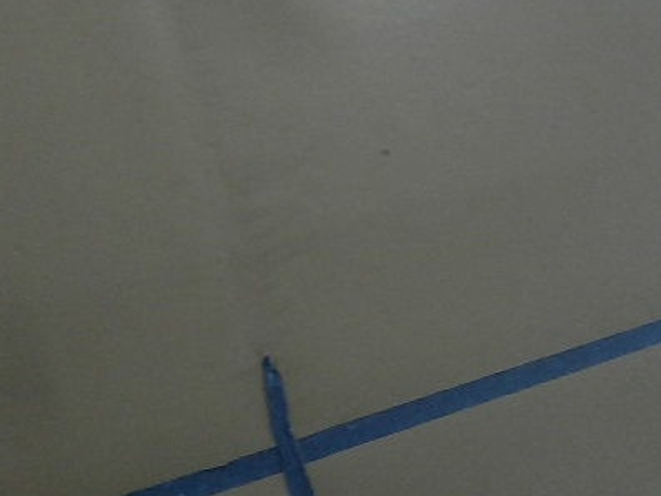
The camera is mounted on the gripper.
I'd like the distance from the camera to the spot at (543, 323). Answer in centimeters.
approx. 34.3 cm
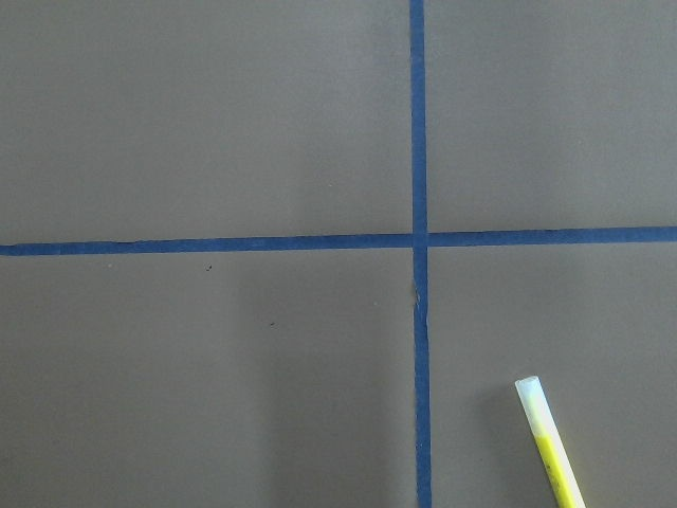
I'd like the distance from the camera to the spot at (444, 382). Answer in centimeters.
approx. 34.2 cm
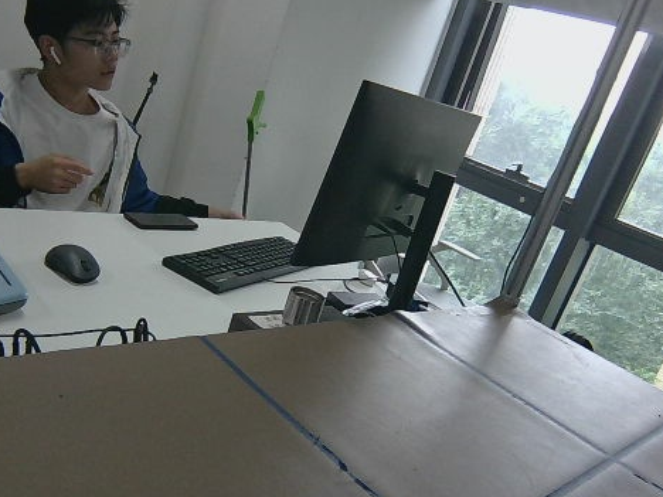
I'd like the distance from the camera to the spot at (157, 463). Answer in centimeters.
approx. 56.0 cm
